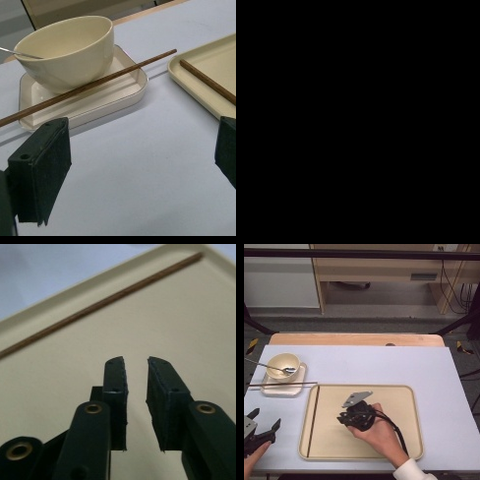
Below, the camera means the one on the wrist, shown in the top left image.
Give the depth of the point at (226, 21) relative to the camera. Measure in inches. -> 13.7 inches
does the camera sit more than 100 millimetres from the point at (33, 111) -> yes
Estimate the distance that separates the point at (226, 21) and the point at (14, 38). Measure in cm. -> 125.7 centimetres
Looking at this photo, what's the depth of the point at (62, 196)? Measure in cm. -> 17.3 centimetres
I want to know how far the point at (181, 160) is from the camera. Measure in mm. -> 174 millimetres
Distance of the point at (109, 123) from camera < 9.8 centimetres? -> no
